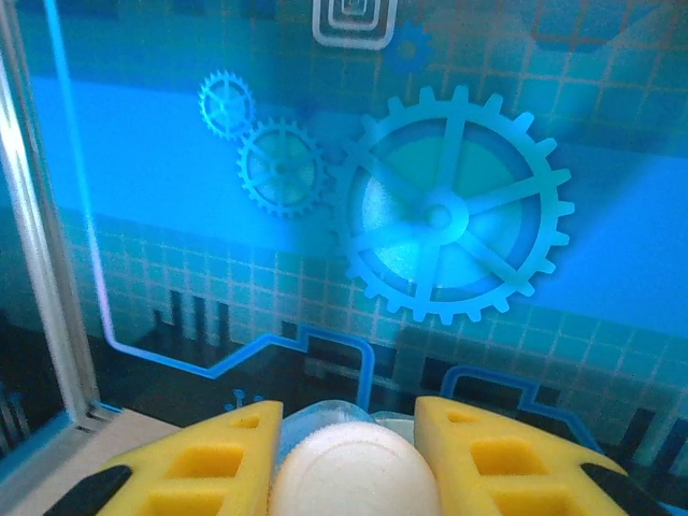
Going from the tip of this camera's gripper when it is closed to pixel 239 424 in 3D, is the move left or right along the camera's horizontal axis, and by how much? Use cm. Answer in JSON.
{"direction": "left", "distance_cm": 2.1}

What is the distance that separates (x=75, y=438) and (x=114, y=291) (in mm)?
312

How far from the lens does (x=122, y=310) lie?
71.8cm

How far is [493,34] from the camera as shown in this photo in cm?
41.4

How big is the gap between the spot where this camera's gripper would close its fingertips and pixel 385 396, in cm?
55.8

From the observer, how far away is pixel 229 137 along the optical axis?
0.539 meters

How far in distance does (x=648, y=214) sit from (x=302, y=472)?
492 mm

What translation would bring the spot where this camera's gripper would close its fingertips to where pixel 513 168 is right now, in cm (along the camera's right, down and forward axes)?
(18.1, -13.7, 36.3)

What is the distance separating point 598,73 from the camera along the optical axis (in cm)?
40.1

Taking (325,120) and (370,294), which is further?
(370,294)

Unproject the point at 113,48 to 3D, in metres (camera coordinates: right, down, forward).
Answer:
(-0.298, -0.274, 0.535)

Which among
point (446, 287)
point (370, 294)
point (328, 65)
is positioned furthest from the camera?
point (370, 294)

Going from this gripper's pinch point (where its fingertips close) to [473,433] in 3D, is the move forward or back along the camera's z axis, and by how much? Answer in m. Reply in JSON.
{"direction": "back", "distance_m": 0.021}

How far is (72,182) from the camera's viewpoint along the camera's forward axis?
25.22 inches

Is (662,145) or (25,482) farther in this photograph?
(25,482)

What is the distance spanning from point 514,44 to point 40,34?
1.965 feet

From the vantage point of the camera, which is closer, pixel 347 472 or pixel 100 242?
pixel 347 472

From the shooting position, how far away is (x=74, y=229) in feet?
2.221

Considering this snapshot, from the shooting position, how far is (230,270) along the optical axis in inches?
24.41

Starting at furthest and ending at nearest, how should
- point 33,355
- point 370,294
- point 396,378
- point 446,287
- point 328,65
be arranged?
1. point 33,355
2. point 396,378
3. point 370,294
4. point 446,287
5. point 328,65

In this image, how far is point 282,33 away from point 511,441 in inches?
19.84

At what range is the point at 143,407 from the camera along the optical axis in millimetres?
801

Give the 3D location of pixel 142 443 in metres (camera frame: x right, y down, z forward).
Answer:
(-0.364, 0.324, 0.747)

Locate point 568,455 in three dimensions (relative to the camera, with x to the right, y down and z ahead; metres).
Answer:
(0.035, 0.030, 0.065)

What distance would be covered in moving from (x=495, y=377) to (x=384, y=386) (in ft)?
0.513

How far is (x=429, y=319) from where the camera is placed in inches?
21.89

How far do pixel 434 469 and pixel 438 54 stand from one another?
44.8cm
